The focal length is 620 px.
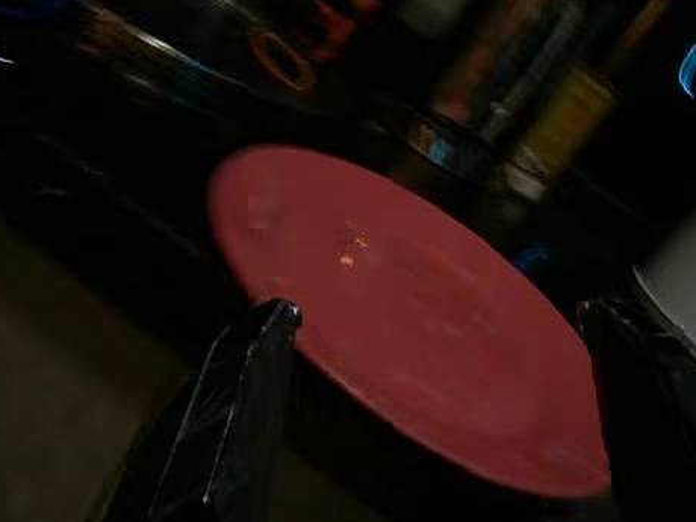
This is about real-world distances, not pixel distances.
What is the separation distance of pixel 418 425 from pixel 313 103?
0.281 m

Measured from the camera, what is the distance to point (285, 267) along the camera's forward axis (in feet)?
0.756

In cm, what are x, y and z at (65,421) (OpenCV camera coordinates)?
(-14.3, 8.2, 32.6)

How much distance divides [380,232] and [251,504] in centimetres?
23.3

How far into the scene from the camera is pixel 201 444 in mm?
73

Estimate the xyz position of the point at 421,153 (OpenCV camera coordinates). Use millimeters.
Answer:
(57, -83, 472)

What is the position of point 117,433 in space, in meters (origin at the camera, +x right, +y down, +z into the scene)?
(-0.114, 0.085, 0.316)

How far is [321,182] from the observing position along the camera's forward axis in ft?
0.948

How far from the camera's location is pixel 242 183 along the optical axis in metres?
0.241

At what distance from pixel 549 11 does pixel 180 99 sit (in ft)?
0.958

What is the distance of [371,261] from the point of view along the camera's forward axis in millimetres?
283

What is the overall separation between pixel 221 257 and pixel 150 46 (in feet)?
0.515

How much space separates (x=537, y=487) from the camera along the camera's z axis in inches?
7.14

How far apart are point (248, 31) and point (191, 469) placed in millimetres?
418

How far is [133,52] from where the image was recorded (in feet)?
1.035

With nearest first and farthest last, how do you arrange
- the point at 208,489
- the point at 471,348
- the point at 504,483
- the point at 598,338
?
the point at 208,489, the point at 598,338, the point at 504,483, the point at 471,348

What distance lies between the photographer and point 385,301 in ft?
0.860

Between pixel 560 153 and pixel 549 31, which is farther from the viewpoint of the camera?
pixel 560 153

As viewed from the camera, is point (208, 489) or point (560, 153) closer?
point (208, 489)

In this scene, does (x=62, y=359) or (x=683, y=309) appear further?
(x=683, y=309)

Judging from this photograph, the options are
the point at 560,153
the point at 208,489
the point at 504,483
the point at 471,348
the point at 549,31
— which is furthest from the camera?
the point at 560,153

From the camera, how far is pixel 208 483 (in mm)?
68

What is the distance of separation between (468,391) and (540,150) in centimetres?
42.5
